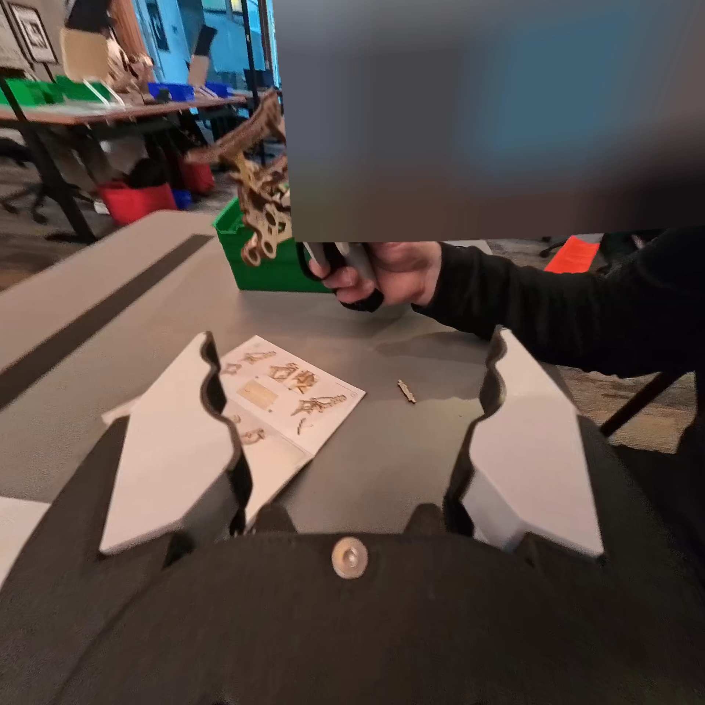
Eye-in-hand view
<question>the depth at the grey bench near <381, 450> in cm?</question>
<answer>27.0</answer>
<question>Who is nearer to the camera, the instruction sheet near <290, 389> or the spot at <54, 100>?</question>
<answer>instruction sheet near <290, 389></answer>
<question>Find the real distance, not the image one, between the grey bench near <381, 450> and the spot at <504, 436>. (Unit: cm)</question>
<answer>20.7</answer>
<question>From where the camera sits, does the spot at <4, 405> lie nearer than the spot at <497, 522>?</question>
<answer>No</answer>
